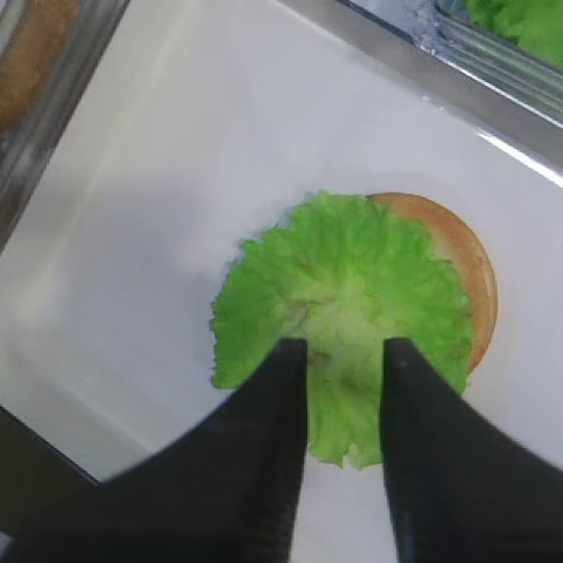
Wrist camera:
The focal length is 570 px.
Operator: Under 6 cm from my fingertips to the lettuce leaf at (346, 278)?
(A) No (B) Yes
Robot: (A)
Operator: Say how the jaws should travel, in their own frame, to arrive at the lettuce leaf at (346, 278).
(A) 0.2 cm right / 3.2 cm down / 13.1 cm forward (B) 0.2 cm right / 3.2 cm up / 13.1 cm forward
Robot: (A)
